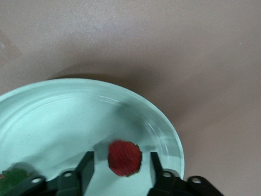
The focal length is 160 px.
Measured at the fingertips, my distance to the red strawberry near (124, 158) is 3 cm.
